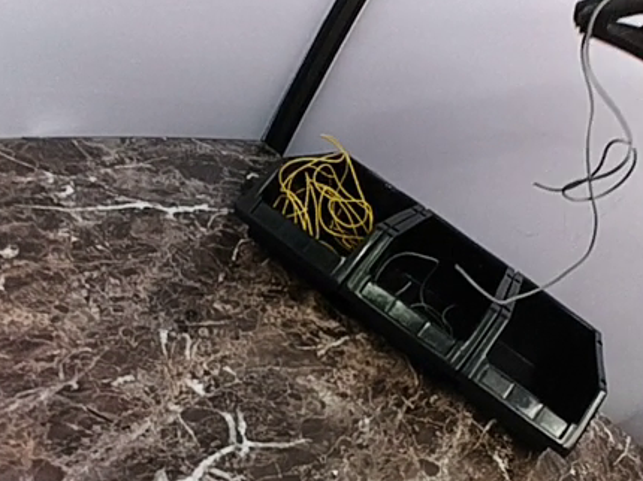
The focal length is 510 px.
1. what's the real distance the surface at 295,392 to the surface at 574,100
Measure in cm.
49.4 cm or so.
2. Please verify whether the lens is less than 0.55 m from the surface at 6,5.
yes
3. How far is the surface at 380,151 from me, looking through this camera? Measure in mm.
It's roughly 736 mm from the lens.
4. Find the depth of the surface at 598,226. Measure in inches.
I'd estimate 22.5 in.
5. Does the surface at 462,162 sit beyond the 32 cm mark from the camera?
yes
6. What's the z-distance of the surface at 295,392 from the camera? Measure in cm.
Roughly 34.0 cm from the viewpoint.
